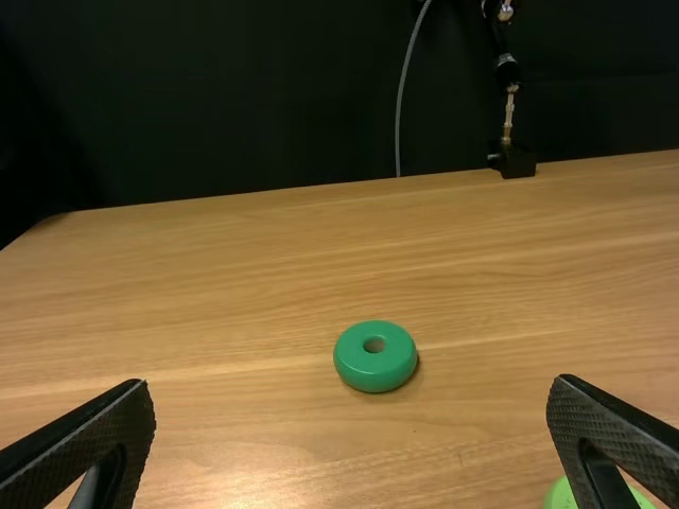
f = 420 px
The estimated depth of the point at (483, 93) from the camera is 657 millimetres.
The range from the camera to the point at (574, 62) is 654 millimetres.
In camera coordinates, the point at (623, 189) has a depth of 516 millimetres.
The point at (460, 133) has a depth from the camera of 687 millimetres.
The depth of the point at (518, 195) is 525 millimetres.
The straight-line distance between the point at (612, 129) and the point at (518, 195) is 338 millimetres.
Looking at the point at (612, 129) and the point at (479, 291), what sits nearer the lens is the point at (479, 291).
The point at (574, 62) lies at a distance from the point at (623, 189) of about 264 millimetres.
